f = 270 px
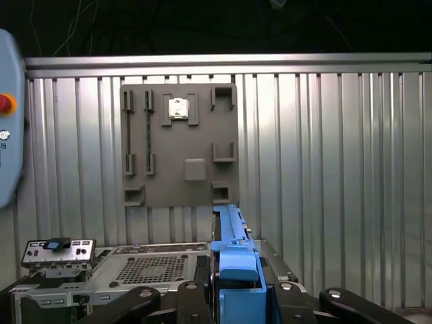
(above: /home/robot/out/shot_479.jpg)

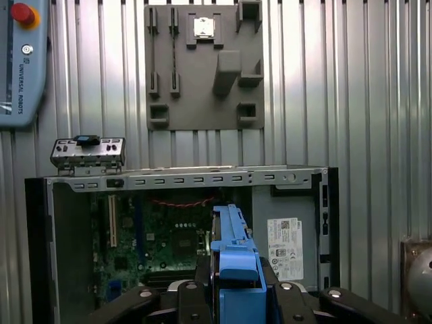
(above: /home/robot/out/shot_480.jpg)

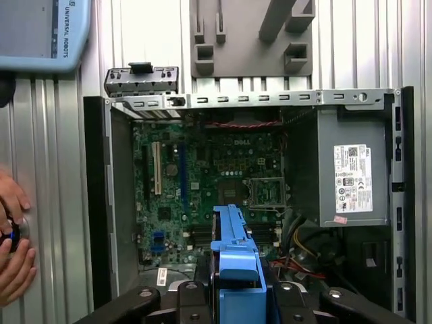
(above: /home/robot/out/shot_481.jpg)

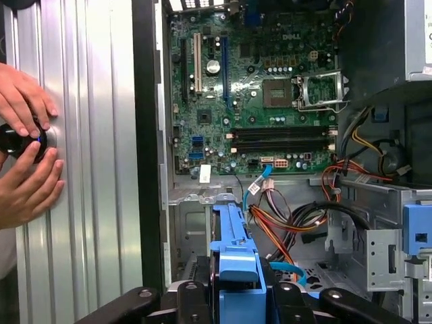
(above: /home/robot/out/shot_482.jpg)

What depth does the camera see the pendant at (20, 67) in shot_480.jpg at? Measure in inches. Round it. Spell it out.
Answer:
Seventeen inches.
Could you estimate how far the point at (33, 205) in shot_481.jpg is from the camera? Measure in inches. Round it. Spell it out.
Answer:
Eighteen inches.
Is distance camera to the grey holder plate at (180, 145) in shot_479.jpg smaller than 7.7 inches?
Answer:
No.
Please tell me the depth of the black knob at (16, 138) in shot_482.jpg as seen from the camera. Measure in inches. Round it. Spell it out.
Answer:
Fifteen inches.
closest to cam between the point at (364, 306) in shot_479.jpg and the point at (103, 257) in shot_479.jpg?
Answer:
The point at (364, 306) in shot_479.jpg.
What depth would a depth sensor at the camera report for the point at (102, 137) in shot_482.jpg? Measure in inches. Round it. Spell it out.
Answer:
Seventeen inches.
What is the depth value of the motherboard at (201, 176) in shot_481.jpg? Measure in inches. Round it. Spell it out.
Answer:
Eighteen inches.
